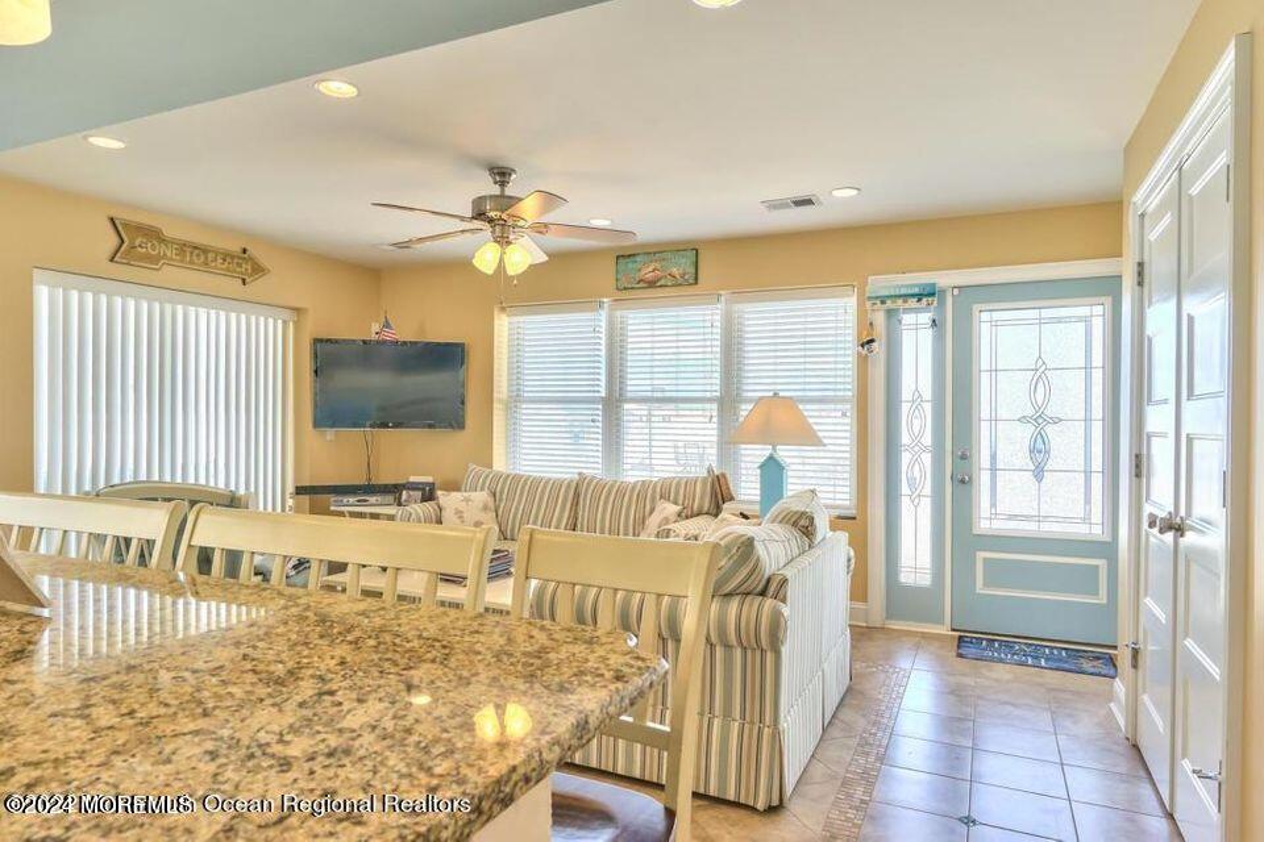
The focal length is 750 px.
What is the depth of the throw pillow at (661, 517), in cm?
432.0
